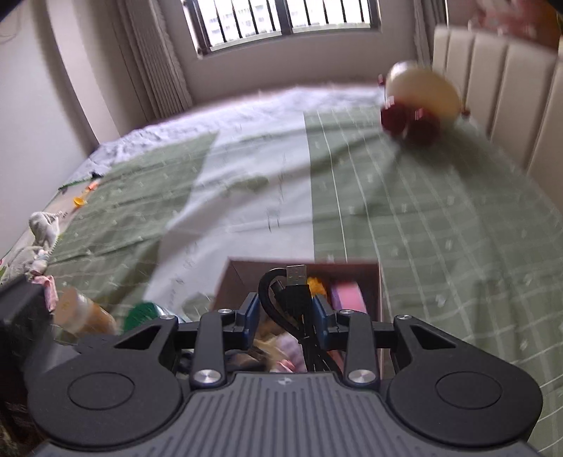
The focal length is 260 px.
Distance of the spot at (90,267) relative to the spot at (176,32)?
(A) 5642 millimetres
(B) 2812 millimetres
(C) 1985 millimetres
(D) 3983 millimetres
C
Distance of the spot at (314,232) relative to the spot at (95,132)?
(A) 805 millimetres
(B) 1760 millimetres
B
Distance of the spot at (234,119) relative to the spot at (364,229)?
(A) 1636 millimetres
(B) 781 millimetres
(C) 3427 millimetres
B
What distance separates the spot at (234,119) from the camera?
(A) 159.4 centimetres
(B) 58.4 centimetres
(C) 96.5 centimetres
C
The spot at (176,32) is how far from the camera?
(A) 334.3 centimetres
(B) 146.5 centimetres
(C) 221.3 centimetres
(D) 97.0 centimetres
B
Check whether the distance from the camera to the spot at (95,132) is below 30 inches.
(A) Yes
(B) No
B
